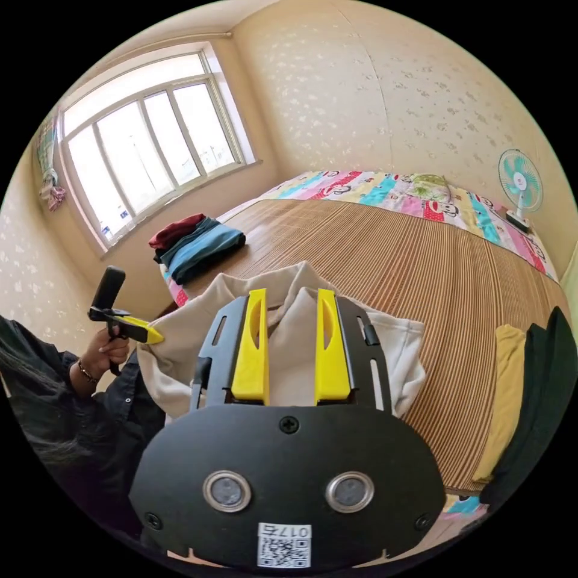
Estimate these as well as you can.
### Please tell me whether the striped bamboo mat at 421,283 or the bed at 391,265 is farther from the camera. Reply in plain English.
As for the striped bamboo mat at 421,283 and the bed at 391,265, the farther away is the bed.

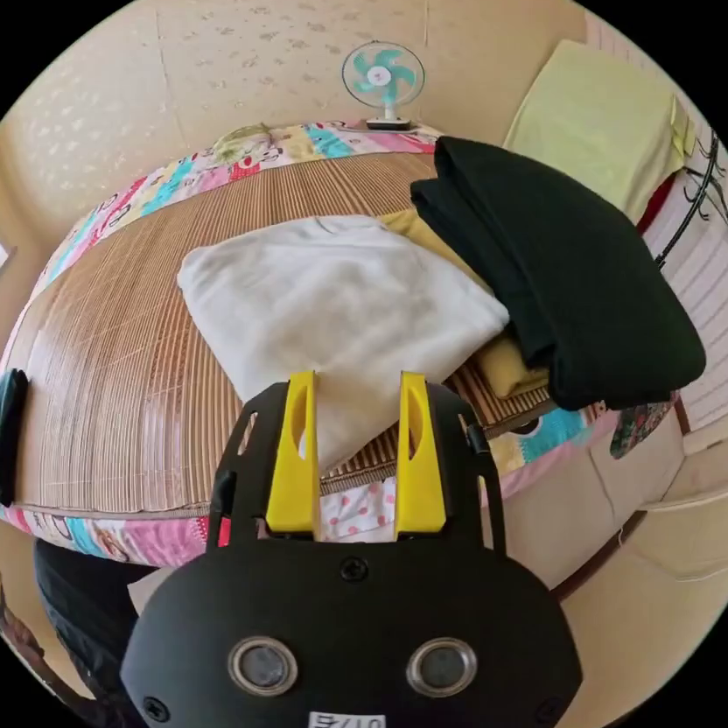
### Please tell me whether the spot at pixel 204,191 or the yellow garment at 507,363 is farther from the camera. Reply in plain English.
As for the spot at pixel 204,191 and the yellow garment at 507,363, the farther away is the spot at pixel 204,191.

